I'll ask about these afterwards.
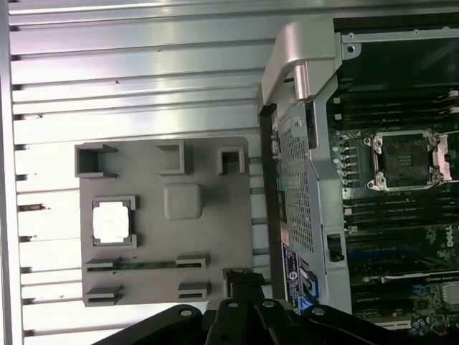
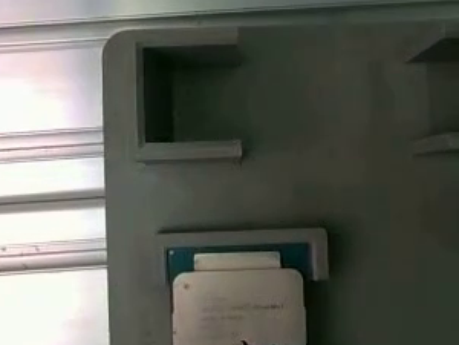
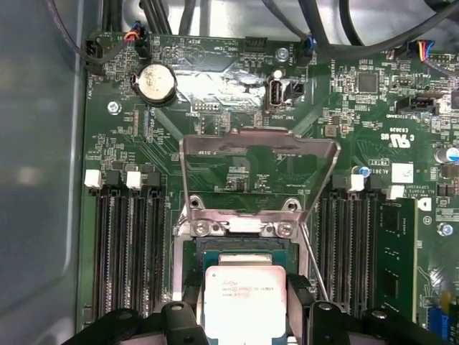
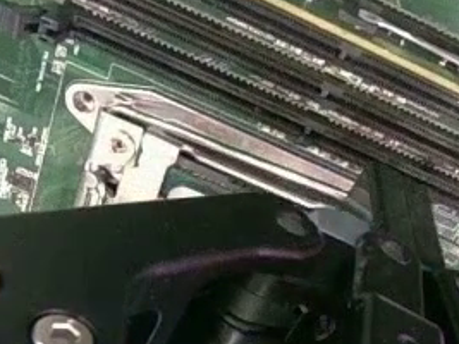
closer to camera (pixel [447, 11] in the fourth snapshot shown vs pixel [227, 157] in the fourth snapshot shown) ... pixel [447, 11] in the fourth snapshot shown
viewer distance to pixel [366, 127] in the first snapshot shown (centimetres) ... 36.0
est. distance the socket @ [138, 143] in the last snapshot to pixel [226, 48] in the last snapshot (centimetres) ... 3.3
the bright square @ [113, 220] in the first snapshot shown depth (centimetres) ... 34.6
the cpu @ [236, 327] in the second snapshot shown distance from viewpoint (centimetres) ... 19.9
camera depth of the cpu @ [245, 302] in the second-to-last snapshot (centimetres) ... 14.9
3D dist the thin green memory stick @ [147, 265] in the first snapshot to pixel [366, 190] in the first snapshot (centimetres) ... 29.2
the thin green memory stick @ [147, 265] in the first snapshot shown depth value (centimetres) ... 35.4
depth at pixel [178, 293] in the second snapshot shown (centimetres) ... 19.9
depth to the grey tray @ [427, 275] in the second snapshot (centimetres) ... 21.4
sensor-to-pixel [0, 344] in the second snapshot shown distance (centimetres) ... 22.0
